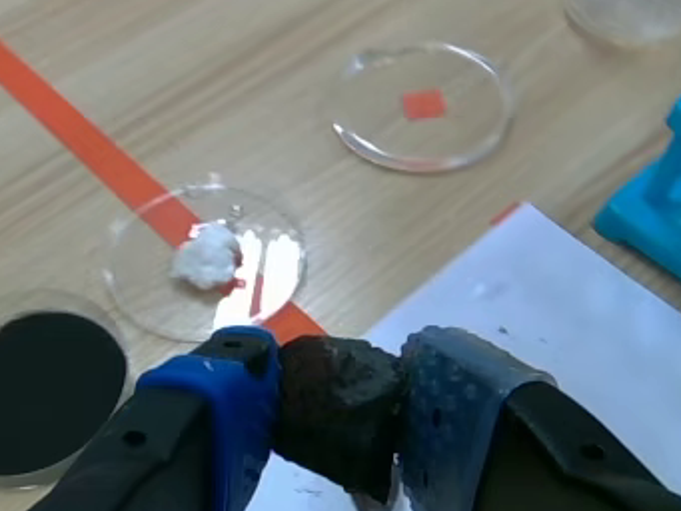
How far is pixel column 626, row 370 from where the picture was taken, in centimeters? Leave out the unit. 32.5
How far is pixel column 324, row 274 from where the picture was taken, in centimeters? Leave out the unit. 35.3
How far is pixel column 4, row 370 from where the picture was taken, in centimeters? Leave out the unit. 31.4
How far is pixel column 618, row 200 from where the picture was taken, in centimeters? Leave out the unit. 36.6
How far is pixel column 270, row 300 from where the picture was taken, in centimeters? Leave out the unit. 34.3
